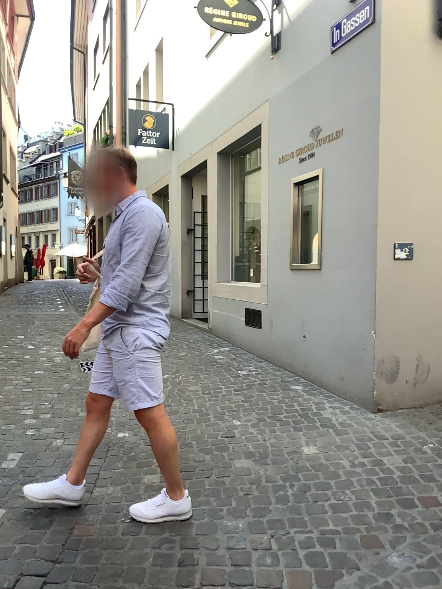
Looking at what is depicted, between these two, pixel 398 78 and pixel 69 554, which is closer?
pixel 69 554

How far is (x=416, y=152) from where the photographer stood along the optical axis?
11.4 ft

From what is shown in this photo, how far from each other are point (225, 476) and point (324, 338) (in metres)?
1.80

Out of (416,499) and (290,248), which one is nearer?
(416,499)

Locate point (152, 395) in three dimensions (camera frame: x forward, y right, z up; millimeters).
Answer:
(2160, -309, -455)

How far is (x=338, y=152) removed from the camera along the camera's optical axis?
151 inches

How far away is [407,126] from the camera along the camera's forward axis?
345cm

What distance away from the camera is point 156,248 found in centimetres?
213

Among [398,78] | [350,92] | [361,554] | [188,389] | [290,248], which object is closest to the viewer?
[361,554]

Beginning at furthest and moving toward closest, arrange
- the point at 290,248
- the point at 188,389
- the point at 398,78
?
the point at 290,248, the point at 188,389, the point at 398,78

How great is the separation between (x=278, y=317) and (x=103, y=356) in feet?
9.07

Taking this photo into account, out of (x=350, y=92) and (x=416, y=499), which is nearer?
(x=416, y=499)

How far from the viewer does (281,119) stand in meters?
4.75

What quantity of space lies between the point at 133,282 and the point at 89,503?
1159 millimetres

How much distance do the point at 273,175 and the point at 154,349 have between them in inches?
125

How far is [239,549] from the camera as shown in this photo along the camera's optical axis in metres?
2.02

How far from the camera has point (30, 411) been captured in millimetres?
3629

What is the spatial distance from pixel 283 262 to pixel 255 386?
4.11 feet

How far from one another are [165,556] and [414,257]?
8.44 ft

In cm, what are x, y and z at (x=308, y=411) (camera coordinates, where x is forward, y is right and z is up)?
(356, 63, -87)

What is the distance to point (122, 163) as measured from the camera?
2.16 meters

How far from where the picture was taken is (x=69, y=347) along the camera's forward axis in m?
2.01

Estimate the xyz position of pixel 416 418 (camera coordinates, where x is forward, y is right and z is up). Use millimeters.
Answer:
(3355, 1336, -865)
